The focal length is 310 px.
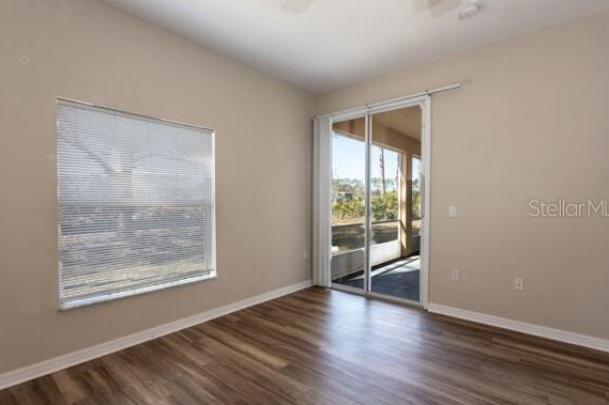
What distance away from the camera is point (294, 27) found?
288cm

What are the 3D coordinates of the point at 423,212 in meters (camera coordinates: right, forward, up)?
(1.39, 3.56, -0.11)

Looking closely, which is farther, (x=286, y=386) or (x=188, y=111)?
(x=188, y=111)

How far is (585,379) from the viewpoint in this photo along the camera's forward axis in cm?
212

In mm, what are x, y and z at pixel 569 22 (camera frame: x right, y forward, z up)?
(2351, 2715, 1590)

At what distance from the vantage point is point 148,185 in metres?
2.84

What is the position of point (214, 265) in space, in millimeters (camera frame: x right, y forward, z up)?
(-981, 3359, -692)

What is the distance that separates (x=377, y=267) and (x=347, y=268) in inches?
17.4

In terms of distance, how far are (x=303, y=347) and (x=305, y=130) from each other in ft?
9.76

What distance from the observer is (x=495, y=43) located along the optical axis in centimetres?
308

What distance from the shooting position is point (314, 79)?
13.4 ft

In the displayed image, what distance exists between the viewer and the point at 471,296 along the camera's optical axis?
3.22 metres

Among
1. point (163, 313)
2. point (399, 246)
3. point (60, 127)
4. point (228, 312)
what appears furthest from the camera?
point (399, 246)

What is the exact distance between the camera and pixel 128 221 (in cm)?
272

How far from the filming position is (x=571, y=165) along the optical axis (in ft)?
8.90

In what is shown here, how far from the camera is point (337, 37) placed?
3.06 m

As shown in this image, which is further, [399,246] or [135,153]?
[399,246]

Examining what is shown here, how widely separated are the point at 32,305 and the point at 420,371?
111 inches

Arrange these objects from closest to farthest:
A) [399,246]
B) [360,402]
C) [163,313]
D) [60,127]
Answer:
[360,402]
[60,127]
[163,313]
[399,246]

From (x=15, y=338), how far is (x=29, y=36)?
6.90 ft

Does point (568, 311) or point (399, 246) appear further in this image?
point (399, 246)

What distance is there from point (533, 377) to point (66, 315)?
347 centimetres

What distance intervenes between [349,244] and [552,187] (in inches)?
95.1
